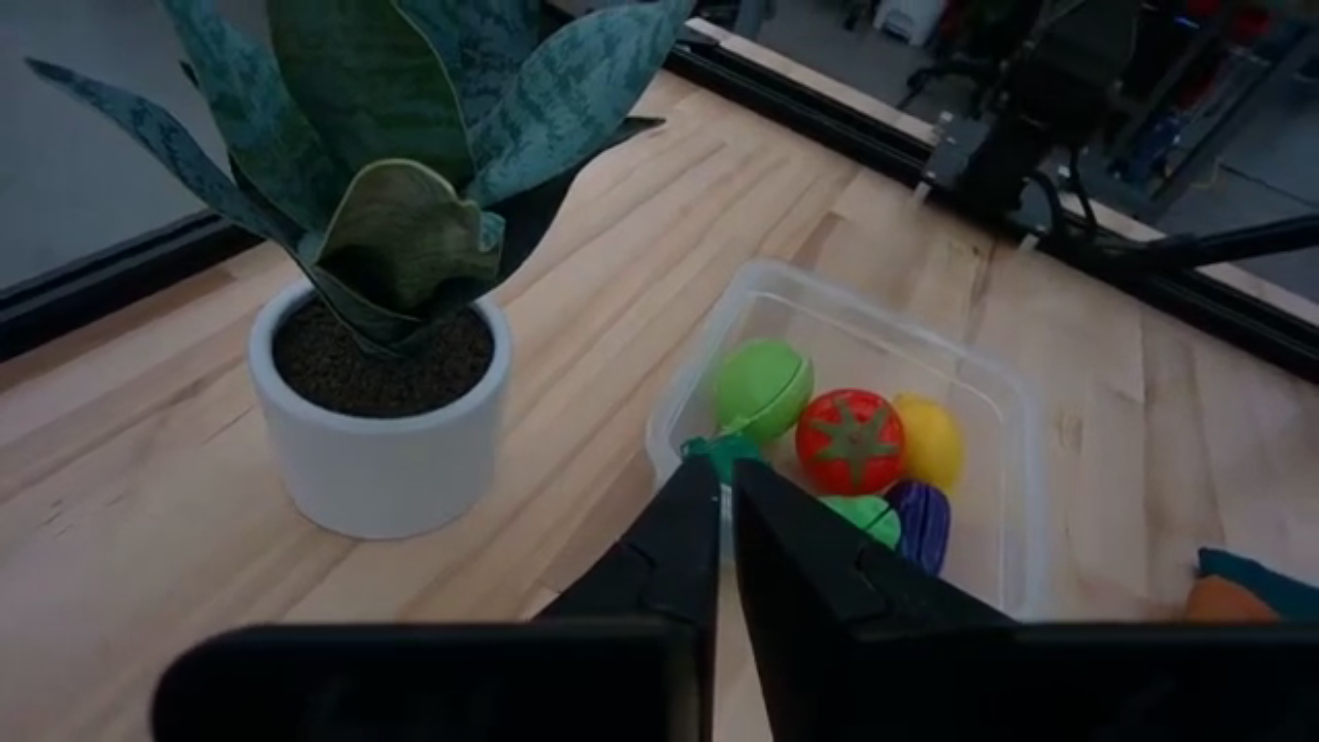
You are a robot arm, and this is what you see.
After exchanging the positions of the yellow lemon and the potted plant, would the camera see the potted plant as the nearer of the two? no
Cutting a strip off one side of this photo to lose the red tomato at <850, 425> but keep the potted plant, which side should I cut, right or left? right
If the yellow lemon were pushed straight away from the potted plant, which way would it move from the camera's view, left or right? right
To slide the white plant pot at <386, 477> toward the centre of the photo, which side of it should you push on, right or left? left
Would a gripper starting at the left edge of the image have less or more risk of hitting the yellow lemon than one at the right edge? less
